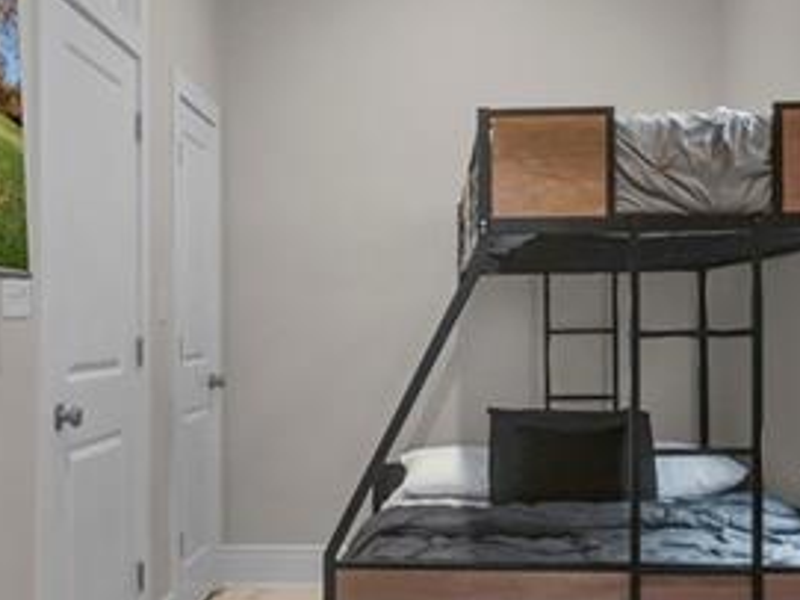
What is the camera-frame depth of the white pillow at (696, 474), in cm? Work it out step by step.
Opposite edges: (655, 476), (748, 476)
Actual size across the line of sight ≈ 31.9 cm
Apparent size = 748 − 655 = 93 px
Focal length ≈ 1120 px
Depth = focal length × actual size / apparent size = 1120 × 31.9 / 93 = 384.2 cm
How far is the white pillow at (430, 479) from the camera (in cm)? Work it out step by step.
Opposite edges: (385, 499), (487, 497)
Actual size across the line of sight ≈ 37.0 cm
Apparent size = √((487 − 385)² + (499 − 497)²) = 102 px
Depth = focal length × actual size / apparent size = 1120 × 37.0 / 102 = 406.3 cm
